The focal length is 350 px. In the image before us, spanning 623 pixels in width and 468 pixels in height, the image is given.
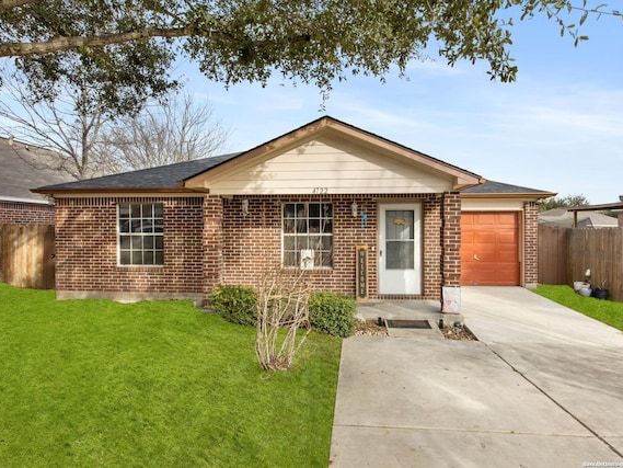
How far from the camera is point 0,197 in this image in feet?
41.2

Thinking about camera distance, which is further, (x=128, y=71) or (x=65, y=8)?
(x=128, y=71)

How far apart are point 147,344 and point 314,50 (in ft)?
21.6

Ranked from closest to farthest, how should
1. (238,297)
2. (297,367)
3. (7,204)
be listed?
(297,367) < (238,297) < (7,204)

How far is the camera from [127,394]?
4476mm

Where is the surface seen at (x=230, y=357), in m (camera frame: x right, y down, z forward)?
(-1.29, 1.98, 5.73)

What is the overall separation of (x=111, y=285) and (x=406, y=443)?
885 centimetres

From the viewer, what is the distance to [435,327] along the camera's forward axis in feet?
23.9

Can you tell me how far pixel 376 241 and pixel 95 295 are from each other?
7.60 metres

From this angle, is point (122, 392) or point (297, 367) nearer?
point (122, 392)

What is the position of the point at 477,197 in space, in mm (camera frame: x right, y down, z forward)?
(5474, -1187, 11424)

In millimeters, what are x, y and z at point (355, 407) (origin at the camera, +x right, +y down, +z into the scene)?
(531, 2076, 4239)

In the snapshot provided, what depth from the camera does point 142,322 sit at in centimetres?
736

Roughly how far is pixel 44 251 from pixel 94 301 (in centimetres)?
342

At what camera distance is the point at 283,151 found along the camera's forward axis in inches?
314

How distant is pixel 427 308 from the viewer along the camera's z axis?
325 inches

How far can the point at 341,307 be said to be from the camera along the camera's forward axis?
7.09m

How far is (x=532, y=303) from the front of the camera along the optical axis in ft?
31.0

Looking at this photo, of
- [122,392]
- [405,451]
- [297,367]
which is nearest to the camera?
[405,451]

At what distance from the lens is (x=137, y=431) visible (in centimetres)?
372

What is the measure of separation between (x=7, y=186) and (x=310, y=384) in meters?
14.7

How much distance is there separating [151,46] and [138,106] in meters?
2.53

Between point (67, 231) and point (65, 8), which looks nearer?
point (65, 8)
